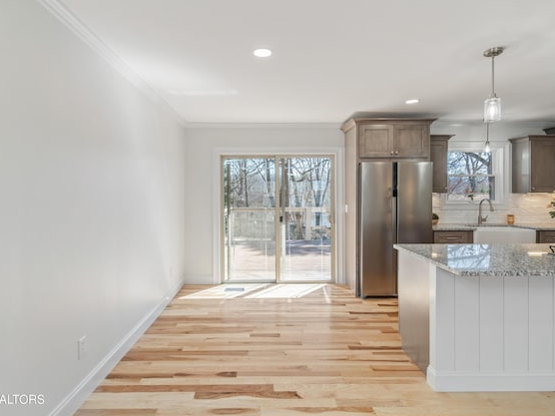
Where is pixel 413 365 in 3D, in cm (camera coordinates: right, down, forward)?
(109, 127, 276)

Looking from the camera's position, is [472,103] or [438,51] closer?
[438,51]

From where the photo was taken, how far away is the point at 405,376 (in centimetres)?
260

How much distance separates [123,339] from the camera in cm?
292

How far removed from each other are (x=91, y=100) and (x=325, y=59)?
5.90 feet

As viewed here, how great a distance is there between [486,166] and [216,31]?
4.75 m

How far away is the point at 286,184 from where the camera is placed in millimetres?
5301

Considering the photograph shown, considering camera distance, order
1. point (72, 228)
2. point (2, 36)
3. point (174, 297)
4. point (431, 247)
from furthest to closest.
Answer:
point (174, 297), point (431, 247), point (72, 228), point (2, 36)

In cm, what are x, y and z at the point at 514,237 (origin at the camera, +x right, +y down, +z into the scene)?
(321, 40, 467)

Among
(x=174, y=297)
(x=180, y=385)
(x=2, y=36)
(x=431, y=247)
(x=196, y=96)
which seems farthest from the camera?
(x=174, y=297)

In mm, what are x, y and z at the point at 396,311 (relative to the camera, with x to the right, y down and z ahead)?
(1398, 1217, 4032)

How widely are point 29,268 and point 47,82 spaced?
1.01m

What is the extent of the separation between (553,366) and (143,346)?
10.5 ft

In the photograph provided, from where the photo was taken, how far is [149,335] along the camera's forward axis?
3.32 metres

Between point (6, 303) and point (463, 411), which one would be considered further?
point (463, 411)

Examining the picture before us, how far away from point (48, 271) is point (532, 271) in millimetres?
2826

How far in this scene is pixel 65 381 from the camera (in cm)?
204

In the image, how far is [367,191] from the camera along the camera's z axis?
4.45 metres

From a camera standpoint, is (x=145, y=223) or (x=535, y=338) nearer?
(x=535, y=338)

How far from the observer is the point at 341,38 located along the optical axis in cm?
241

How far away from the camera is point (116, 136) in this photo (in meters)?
2.76

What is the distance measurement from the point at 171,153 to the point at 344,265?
3.02m

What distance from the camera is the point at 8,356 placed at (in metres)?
1.55
